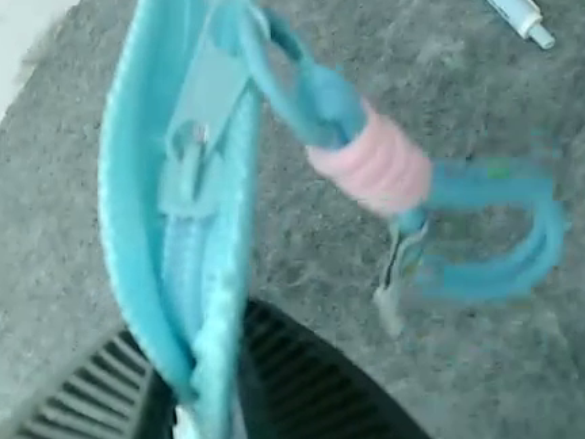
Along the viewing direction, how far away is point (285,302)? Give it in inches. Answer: 11 inches.
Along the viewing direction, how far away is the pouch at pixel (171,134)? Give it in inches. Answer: 4 inches.
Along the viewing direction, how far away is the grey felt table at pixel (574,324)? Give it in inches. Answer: 9 inches.
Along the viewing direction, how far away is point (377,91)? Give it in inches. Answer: 11 inches.
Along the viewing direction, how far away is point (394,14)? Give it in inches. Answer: 11 inches.
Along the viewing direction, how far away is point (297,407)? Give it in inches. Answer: 4 inches.
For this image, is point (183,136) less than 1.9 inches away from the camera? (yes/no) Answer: No.
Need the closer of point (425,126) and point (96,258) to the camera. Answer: Point (425,126).
